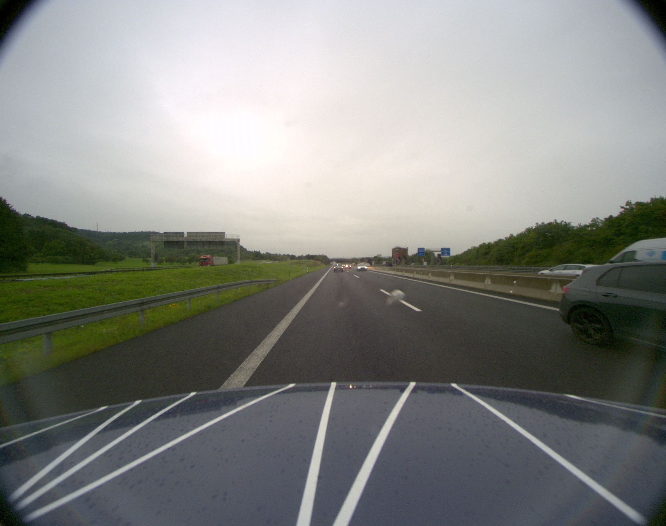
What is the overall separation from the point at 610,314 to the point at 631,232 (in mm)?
59834

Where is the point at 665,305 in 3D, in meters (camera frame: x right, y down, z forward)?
(4.49, 0.54, 3.17)

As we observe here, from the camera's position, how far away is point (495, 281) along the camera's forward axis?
36.1ft

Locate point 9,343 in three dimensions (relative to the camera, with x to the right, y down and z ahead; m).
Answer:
(-5.08, 1.22, 3.66)

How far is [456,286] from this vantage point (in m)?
14.1

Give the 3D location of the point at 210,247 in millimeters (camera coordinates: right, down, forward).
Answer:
(-30224, -4354, 56826)

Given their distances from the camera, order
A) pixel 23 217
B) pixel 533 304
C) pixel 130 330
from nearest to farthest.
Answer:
pixel 533 304 → pixel 130 330 → pixel 23 217

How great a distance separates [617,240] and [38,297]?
71.1 meters

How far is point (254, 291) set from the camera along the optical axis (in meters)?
14.8

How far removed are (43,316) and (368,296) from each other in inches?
444

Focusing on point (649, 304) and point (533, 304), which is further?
point (533, 304)

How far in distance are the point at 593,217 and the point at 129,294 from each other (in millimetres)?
75162

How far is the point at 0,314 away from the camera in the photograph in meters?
6.61

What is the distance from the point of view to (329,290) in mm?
14569

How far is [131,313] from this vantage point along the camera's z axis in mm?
5826

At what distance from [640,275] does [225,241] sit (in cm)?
6221

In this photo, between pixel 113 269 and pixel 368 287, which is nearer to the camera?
pixel 368 287

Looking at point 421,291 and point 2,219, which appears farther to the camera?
point 2,219

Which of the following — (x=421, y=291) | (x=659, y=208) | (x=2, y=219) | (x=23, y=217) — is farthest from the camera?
(x=23, y=217)

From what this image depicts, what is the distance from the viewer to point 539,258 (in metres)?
59.9

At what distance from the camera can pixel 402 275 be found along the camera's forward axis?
83.8 ft

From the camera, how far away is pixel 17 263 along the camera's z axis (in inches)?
2522

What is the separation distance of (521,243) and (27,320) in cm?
8880
